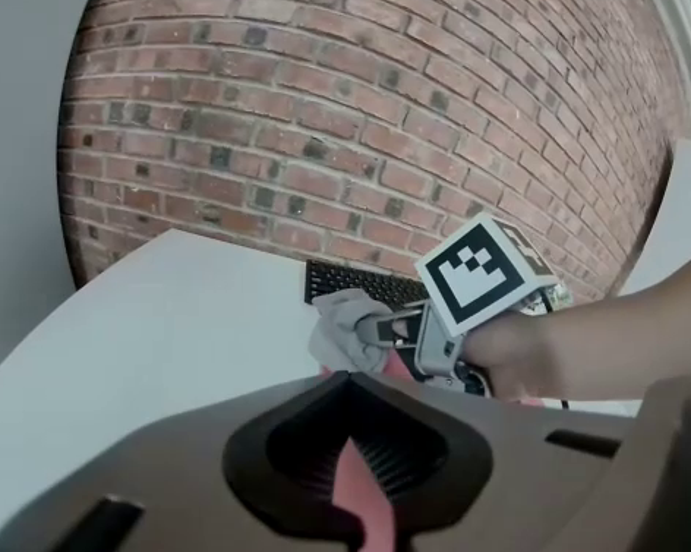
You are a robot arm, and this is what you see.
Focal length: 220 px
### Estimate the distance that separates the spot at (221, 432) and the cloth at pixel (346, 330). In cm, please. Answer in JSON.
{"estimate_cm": 20.2}

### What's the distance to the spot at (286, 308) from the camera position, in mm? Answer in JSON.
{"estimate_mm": 323}

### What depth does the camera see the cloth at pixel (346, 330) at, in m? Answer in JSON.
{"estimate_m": 0.253}

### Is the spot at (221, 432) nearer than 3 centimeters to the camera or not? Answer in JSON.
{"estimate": false}

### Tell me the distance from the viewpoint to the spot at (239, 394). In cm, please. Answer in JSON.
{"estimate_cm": 19.0}

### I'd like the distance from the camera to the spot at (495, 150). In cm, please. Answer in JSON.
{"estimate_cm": 38.8}

